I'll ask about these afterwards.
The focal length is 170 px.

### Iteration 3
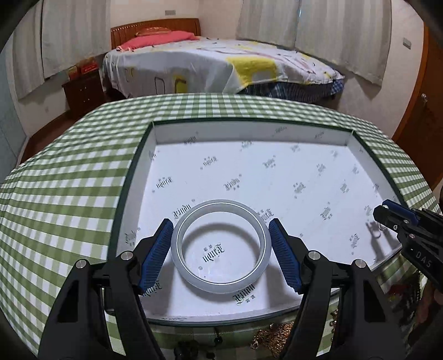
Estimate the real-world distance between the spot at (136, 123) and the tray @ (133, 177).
20.1 cm.
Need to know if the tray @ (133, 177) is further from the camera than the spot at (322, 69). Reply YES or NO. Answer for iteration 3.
NO.

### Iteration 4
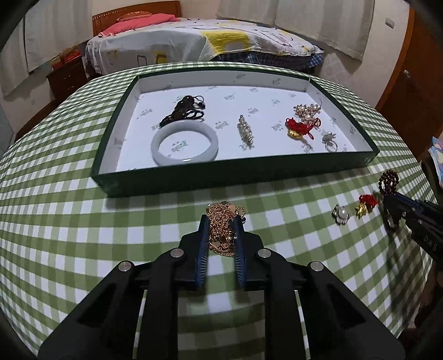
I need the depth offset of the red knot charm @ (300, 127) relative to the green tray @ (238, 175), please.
5.2 cm.
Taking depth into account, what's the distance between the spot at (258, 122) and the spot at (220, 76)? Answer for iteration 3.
28.6 cm.
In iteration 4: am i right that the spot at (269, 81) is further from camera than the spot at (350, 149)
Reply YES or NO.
YES.
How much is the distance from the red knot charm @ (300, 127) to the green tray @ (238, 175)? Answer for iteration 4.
11.7 cm.
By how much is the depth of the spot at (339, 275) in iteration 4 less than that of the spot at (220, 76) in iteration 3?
30.4 cm.
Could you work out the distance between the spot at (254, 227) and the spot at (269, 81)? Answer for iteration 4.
27.1 cm.
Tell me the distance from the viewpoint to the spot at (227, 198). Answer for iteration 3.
16.7 cm.
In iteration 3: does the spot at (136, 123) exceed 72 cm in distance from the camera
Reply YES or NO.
NO.
